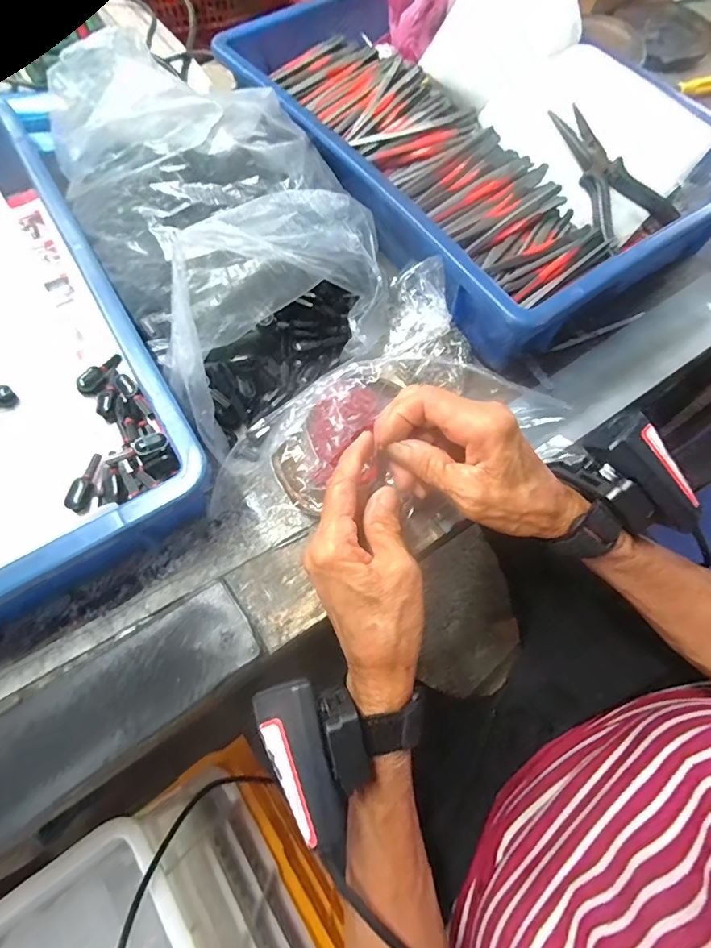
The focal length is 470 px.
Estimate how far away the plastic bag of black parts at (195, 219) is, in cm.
34.5
